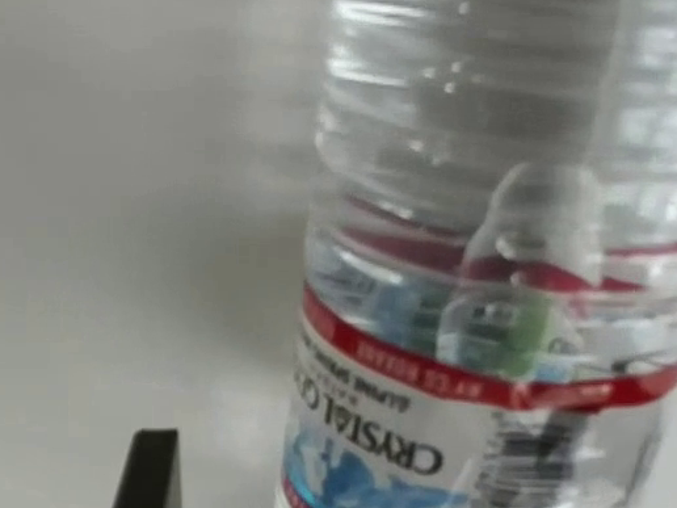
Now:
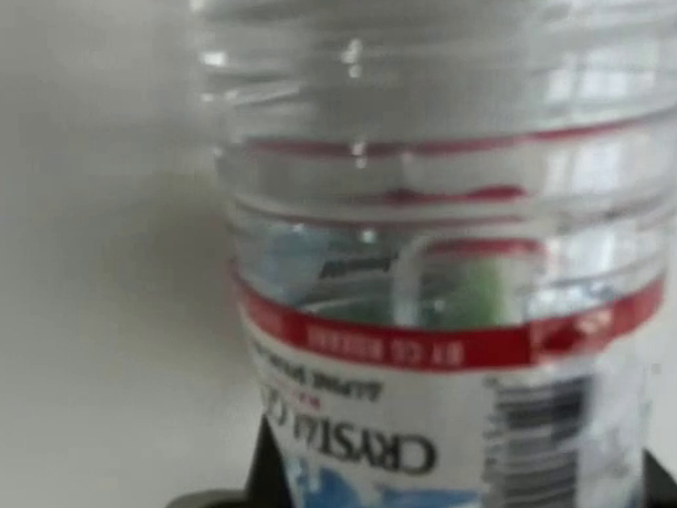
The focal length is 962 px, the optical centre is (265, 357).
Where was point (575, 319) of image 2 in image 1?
moved
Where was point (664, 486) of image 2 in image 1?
on the gripper
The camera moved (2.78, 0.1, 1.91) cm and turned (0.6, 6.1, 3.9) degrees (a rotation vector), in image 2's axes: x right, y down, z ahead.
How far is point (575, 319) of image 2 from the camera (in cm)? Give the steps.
Same point in image 1: it moved, so can't triangulate
Estimated depth ≈ 11.8 cm
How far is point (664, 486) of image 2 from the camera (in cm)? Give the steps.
Same point in image 1: it moves with the camera, so can't triangulate
Estimated depth ≈ 13.8 cm
